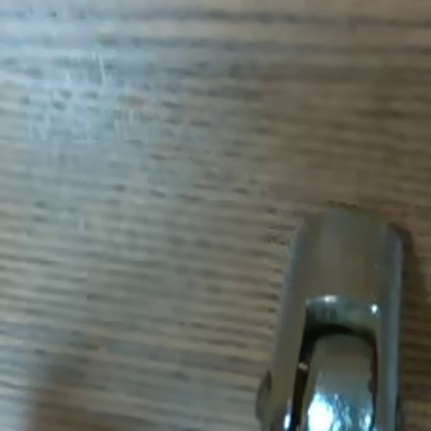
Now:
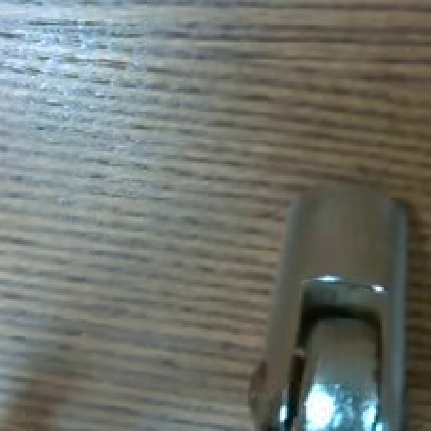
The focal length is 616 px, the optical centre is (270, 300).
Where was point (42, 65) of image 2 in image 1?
[66, 100]
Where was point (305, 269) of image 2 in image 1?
[307, 290]
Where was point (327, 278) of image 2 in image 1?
[328, 298]
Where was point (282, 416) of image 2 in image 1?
[286, 424]
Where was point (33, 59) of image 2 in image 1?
[58, 95]
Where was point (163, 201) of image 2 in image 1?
[177, 225]
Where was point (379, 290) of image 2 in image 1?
[375, 309]
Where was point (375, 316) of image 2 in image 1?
[371, 333]
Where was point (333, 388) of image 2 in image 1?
[332, 398]
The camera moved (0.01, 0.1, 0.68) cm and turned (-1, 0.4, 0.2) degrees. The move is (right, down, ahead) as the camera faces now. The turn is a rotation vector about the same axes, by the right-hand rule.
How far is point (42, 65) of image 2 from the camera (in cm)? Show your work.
Same point in image 1: (66, 100)
Lens distortion: small
Without the rotation = (66, 100) rotated by (1, -0.4, -0.2) degrees = (59, 88)
Disparity in y = 88 − 65 = 23 px
Pixels from centre = 88 − 300 = -212 px
Depth = (focal length × move down − pixels from centre × move ahead) / disparity = (616 × 0.1 − (-212) × 0.68) / 23 = (61.6 − (-144.16)) / 23 = 205.76 / 23 = 8.9 cm
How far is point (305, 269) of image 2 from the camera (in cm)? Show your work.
Same point in image 1: (307, 290)
Lens distortion: small
Without the rotation = (307, 290) rotated by (1, -0.4, -0.2) degrees = (303, 279)
Disparity in y = 279 − 269 = 10 px
Pixels from centre = 279 − 300 = -21 px
Depth = (focal length × move down − pixels from centre × move ahead) / disparity = (616 × 0.1 − (-21) × 0.68) / 10 = (61.6 − (-14.28)) / 10 = 75.88 / 10 = 7.6 cm
